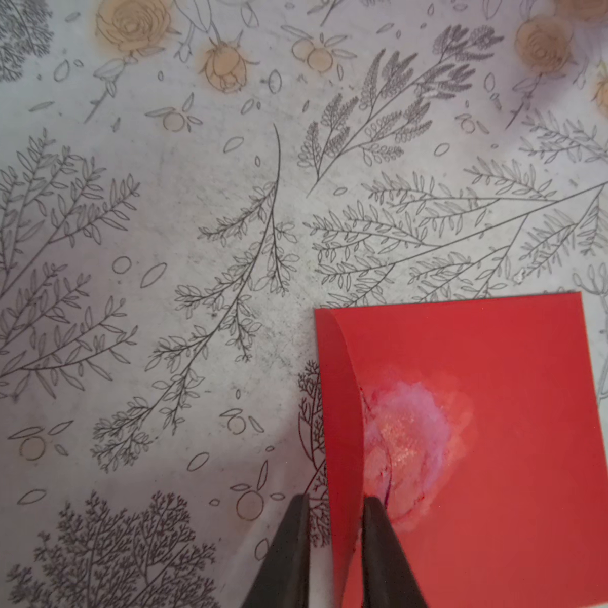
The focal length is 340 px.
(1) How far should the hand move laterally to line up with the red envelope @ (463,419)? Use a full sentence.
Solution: Laterally, the red envelope @ (463,419) lies away from the gripper tips by 4.1 cm to the right.
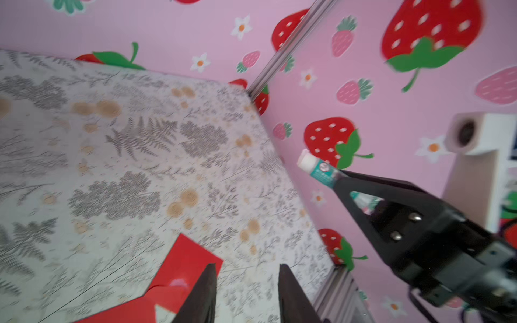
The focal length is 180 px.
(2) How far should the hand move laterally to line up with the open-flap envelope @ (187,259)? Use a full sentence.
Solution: Laterally, the open-flap envelope @ (187,259) lies away from the gripper tips by 11.8 cm to the left.
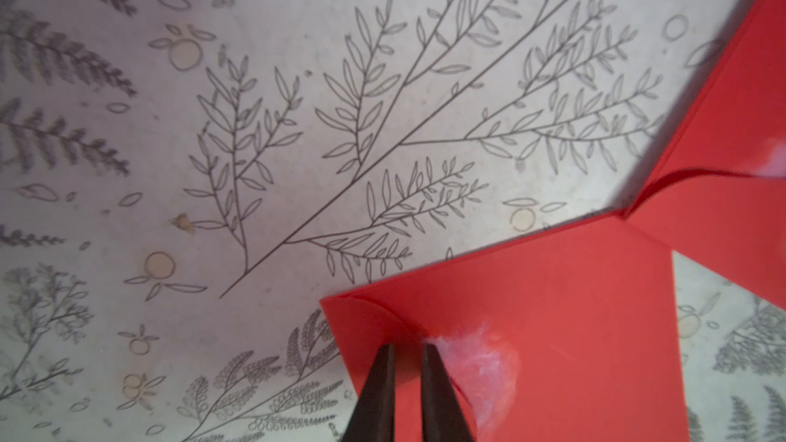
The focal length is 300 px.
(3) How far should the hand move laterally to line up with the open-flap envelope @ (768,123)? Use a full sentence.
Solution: Laterally, the open-flap envelope @ (768,123) lies away from the gripper tips by 10.0 cm to the right.
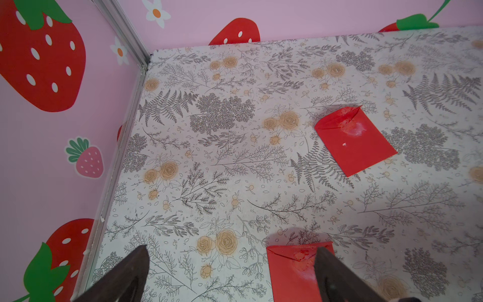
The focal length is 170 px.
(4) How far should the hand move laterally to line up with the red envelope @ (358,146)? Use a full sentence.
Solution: Laterally, the red envelope @ (358,146) lies away from the gripper tips by 23.0 cm to the right.
